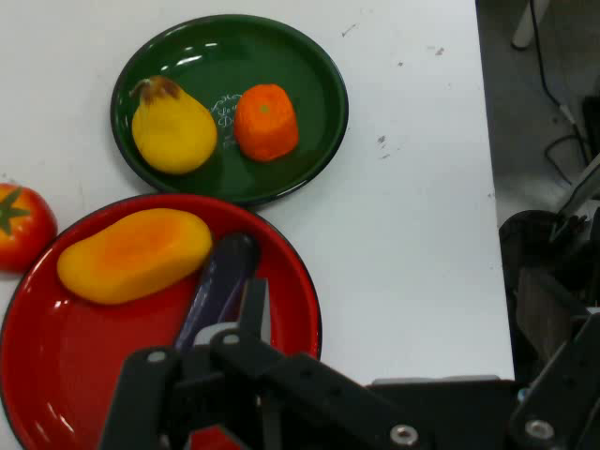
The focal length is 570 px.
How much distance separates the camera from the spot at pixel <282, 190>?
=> It's about 49.8 centimetres away.
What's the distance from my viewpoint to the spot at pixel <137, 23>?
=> Close to 61.7 centimetres.
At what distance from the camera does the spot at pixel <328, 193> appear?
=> That's 53.5 centimetres.
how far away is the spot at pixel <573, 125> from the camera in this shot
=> Close to 126.2 centimetres.
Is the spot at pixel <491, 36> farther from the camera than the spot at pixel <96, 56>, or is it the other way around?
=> My answer is the spot at pixel <491, 36>.
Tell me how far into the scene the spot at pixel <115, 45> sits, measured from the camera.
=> 60.3 centimetres, roughly.
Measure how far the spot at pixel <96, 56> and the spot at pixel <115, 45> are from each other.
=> roughly 2.4 centimetres
